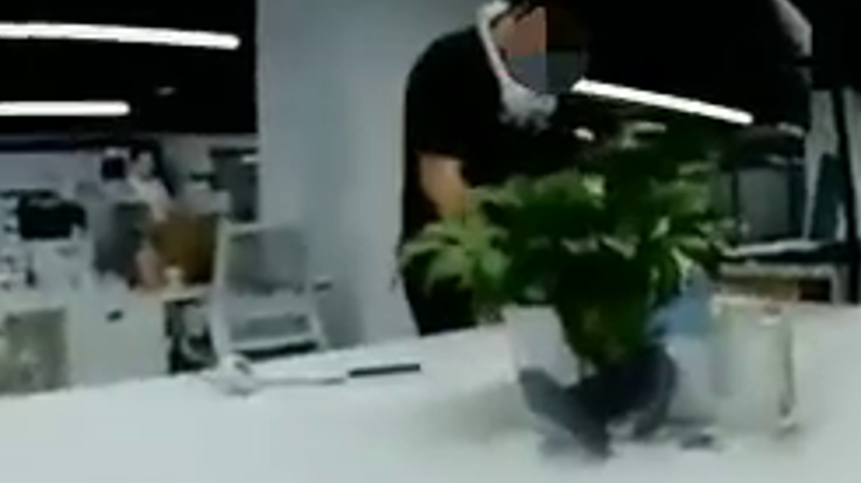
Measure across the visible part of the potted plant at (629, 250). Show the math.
Actual size ≈ 29.7 cm
Opposite edges: (516, 348), (712, 179)
Apparent size = √((712 - 516)² + (348 - 179)²) = 259 px
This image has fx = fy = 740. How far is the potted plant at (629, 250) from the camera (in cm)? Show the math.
Distance from the camera = focal length × actual size / apparent size = 740 × 29.7 / 259 = 84.9 cm
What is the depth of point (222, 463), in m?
0.717
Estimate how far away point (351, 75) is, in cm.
325.6
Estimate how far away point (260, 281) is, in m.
2.819
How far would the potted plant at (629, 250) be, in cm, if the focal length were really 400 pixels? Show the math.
Distance from the camera = focal length × actual size / apparent size = 400 × 29.7 / 259 = 45.9 cm
